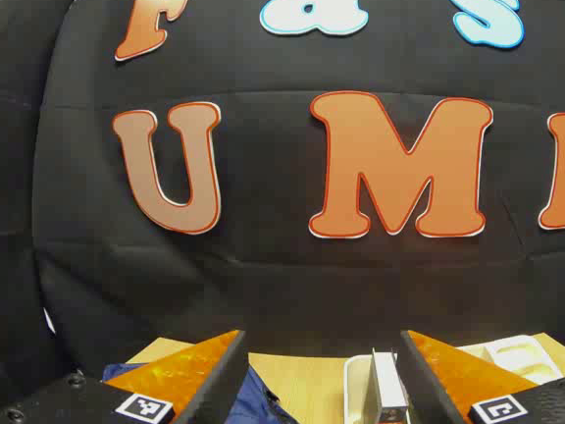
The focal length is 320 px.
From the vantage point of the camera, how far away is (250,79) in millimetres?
646

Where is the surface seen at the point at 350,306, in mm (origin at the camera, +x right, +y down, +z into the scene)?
(157, 261, 710)

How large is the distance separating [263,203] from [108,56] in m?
0.657

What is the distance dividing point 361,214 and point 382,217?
0.146 feet

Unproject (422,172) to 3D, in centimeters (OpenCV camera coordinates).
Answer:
(29.0, -9.1, 60.2)

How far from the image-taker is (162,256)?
0.763 meters

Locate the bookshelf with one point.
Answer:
[353,418]

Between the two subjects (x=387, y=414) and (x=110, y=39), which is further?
(x=110, y=39)

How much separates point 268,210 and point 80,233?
543 mm

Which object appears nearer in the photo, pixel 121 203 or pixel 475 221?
pixel 475 221

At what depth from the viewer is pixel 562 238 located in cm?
57.7

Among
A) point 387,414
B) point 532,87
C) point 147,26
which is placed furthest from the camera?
point 147,26

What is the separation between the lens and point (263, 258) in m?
0.708

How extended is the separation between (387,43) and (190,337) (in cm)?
100.7

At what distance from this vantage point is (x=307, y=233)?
0.680 m

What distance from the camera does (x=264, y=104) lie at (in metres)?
0.653

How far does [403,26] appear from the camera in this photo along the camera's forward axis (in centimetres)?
54.8

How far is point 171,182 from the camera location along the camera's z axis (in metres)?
0.707
